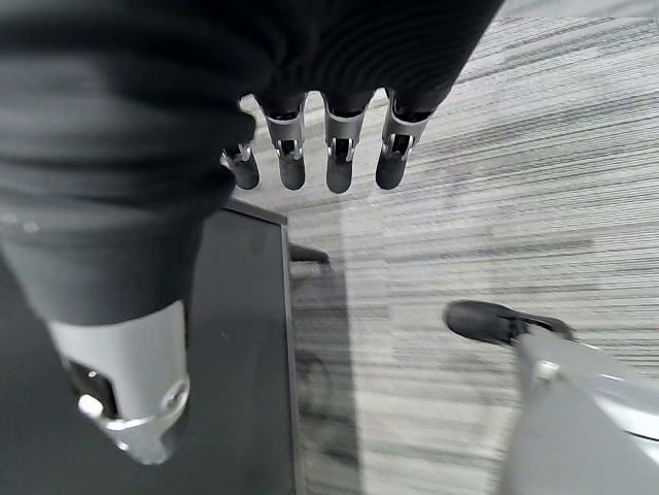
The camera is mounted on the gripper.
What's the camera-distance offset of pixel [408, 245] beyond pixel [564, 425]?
40.4 centimetres

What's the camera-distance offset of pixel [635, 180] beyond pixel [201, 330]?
16.2 centimetres

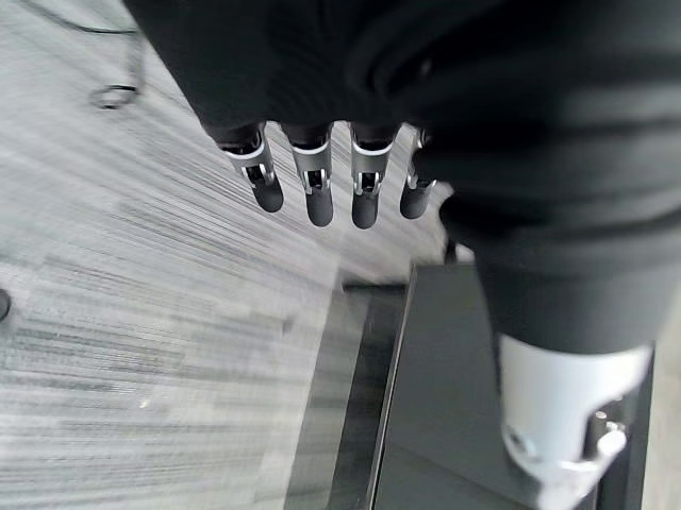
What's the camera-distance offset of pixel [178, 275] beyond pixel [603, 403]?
53.8 centimetres

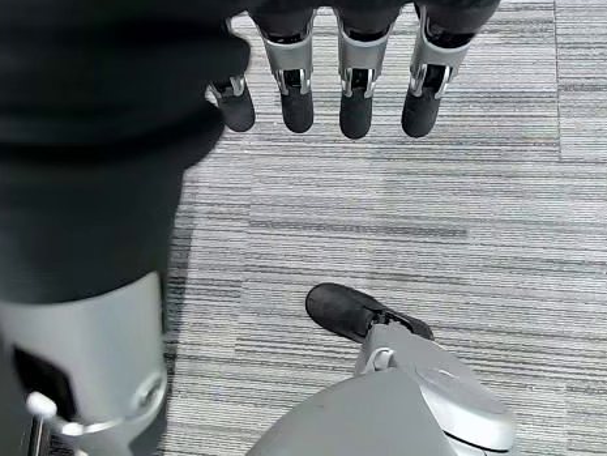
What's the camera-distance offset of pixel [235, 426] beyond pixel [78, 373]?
50.3 centimetres

